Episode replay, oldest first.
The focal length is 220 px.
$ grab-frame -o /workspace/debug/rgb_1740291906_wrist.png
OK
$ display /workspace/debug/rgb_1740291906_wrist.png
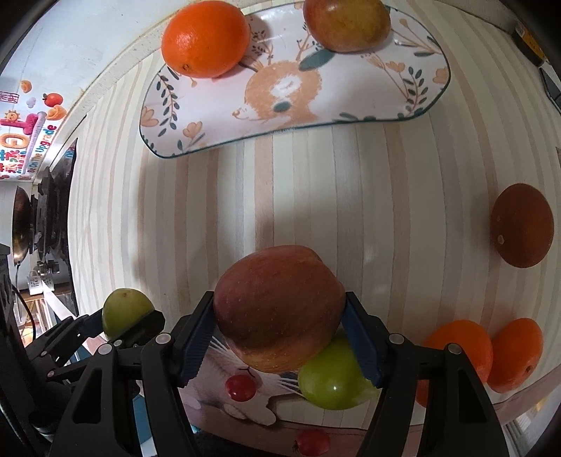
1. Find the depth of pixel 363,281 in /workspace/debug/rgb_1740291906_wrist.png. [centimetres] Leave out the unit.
13.5
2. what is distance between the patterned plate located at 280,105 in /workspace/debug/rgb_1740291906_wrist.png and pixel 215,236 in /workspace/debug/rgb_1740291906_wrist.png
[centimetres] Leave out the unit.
11.3
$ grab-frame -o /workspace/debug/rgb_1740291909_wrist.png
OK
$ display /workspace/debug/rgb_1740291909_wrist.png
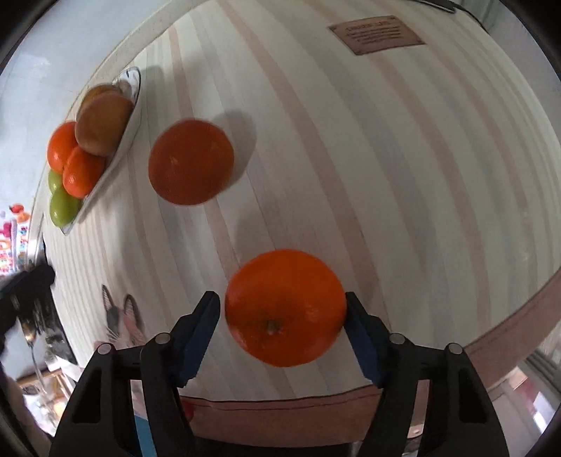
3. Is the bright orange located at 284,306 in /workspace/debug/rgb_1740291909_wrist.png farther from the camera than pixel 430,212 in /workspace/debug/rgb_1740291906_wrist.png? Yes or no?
No
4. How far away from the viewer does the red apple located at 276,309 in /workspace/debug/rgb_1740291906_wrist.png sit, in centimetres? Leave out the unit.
8.9
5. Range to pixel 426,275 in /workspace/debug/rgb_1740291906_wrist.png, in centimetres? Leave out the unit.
12.1
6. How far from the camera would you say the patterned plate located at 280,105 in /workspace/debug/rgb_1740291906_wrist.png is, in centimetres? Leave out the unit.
13.9
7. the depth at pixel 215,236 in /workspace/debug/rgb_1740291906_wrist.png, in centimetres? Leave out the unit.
16.8
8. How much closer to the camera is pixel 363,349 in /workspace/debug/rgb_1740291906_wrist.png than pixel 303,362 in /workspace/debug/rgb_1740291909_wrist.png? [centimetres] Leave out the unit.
2.0
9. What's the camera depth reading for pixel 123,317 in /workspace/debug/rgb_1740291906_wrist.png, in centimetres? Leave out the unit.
12.2
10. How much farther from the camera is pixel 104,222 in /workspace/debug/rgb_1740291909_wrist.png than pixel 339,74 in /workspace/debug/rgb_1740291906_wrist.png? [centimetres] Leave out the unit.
7.7
